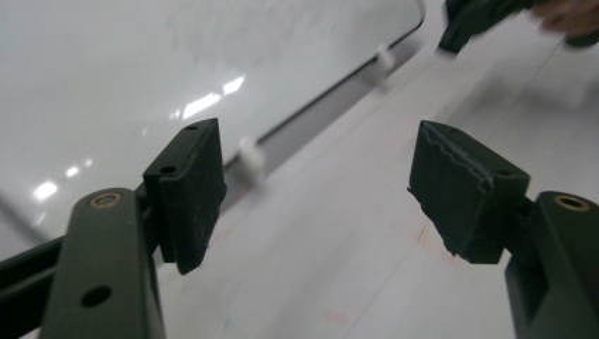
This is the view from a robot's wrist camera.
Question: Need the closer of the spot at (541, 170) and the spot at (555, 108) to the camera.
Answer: It looks like the spot at (541, 170) is nearer.

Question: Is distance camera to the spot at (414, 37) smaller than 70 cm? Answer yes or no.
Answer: yes

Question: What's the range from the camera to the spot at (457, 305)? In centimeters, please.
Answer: I'd estimate 17.4 cm.

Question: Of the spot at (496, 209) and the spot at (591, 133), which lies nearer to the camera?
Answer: Should be the spot at (496, 209).

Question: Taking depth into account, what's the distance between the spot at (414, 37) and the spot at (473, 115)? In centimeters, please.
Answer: The distance is about 14.4 cm.

